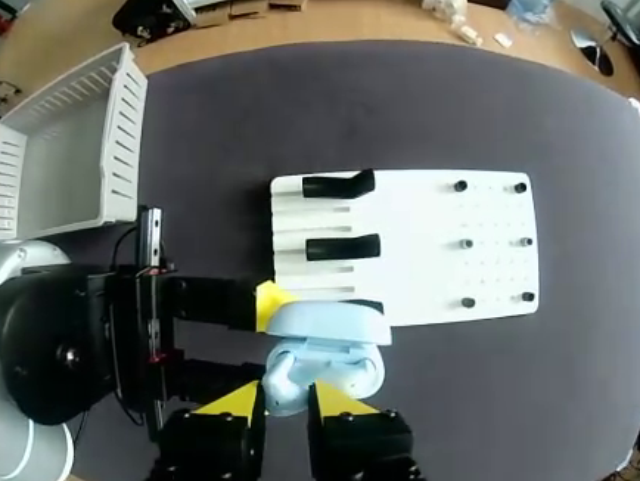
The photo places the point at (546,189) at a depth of 30.7 centimeters.
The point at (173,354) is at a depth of 15.2 centimeters.
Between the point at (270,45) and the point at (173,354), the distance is 136.5 centimeters.
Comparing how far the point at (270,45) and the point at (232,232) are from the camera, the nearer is the point at (232,232).
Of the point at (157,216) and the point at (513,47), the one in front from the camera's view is the point at (157,216).
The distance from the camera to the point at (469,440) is 28.8 centimeters.
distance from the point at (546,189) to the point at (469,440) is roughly 31.8 centimeters
